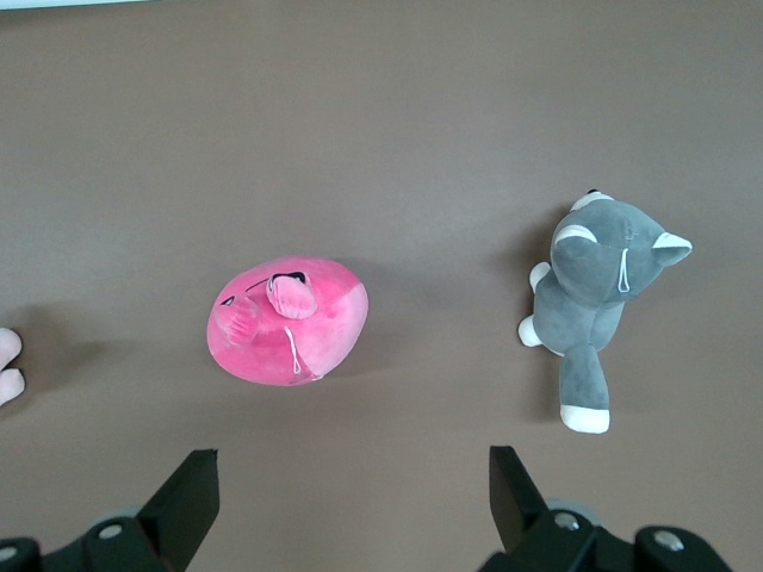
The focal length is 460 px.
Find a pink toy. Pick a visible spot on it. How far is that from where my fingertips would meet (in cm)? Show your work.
Where the fingertips would meet: at (354, 455), depth ~ 16.4 cm
Pink toy: at (287, 318), depth ~ 46.2 cm
Forward = object depth - fingertip depth = 46.2 - 16.4 = 29.8 cm
Right of the fingertips ~ -8.6 cm
Down from the fingertips ~ -2.9 cm
Straight-line distance = sqrt(forward**2 + right**2 + down**2) = sqrt(29.8**2 + (-8.6)**2 + (-2.9)**2) = 31.2 cm
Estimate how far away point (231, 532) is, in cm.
63.2
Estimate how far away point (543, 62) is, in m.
0.60
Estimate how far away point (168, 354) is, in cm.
61.9
